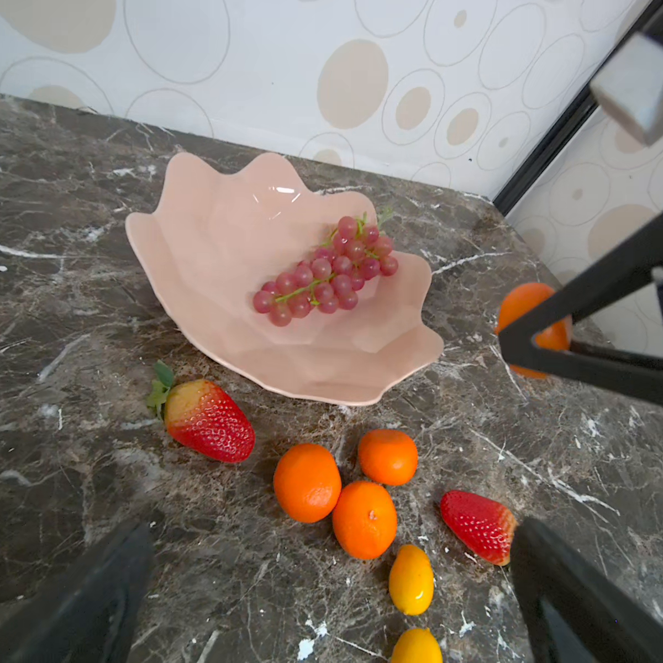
Query: To slide the pale-tipped strawberry located at (206, 422) away from the centre of the photo, which side of it should you push on, right or left?
Result: right
Query: Cropping away the half of the image without the pale-tipped strawberry located at (206, 422), which half would be kept, left or right?
Result: left
